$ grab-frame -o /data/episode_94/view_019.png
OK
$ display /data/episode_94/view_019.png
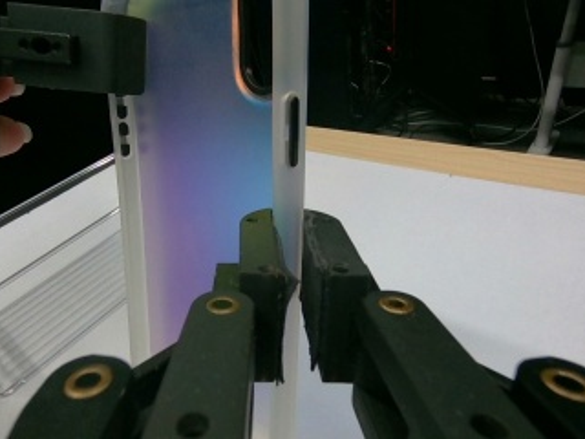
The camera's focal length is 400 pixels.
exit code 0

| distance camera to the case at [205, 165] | 112 millimeters |
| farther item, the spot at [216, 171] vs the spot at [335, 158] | The spot at [335, 158] |
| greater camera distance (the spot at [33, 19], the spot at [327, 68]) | The spot at [327, 68] |
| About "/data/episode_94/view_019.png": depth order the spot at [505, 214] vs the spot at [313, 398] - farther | The spot at [505, 214] |
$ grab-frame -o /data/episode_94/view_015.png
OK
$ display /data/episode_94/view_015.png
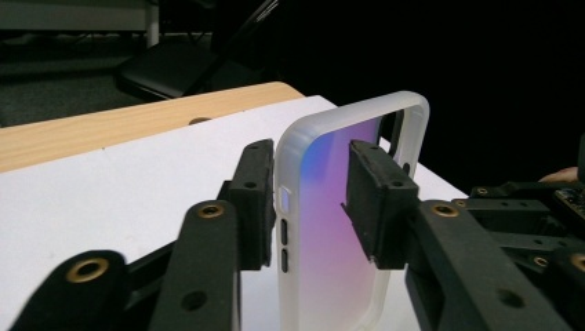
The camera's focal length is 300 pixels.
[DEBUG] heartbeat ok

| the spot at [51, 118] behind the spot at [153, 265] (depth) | 1181 millimeters |
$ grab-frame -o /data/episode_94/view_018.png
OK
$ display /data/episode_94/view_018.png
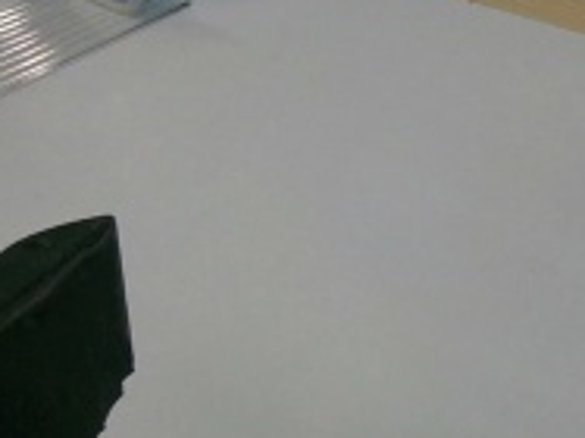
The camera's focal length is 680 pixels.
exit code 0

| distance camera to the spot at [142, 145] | 362 millimeters |
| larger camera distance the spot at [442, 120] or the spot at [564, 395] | The spot at [442, 120] |
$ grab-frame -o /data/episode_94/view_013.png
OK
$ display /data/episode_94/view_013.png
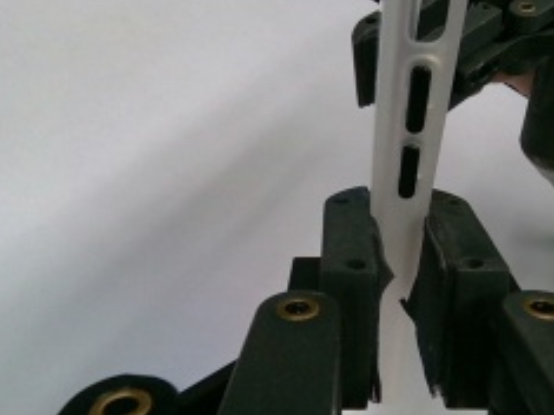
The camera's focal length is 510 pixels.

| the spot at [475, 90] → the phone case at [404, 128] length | 71 millimeters |
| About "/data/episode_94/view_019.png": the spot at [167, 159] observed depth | 114 millimeters |
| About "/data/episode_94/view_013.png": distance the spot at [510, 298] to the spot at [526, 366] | 14 millimeters |
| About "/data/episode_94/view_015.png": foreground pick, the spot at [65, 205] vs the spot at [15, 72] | The spot at [65, 205] |
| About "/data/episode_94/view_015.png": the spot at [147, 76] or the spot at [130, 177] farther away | The spot at [147, 76] |
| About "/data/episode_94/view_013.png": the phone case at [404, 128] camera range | 90 millimeters |
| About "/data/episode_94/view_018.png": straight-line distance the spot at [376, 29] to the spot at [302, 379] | 265 millimeters |
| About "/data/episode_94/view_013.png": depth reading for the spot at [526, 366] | 61 millimeters |
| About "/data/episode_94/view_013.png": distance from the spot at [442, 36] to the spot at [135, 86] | 281 millimeters |
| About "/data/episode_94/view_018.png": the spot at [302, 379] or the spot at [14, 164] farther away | The spot at [14, 164] |
